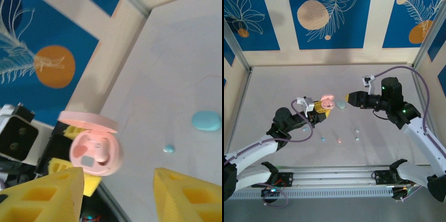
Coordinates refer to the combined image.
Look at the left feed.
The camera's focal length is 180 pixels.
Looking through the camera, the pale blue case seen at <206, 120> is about 37.1 centimetres away.
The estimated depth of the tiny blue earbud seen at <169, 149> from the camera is 43.3 centimetres.
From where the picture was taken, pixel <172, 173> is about 8.2 centimetres away.
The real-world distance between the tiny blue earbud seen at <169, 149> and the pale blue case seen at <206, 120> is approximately 11.2 centimetres.
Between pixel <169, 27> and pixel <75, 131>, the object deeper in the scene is pixel <169, 27>.
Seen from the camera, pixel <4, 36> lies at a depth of 61.2 centimetres.
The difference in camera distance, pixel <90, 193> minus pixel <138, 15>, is -64.1 centimetres.
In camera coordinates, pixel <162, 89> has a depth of 54.3 centimetres.
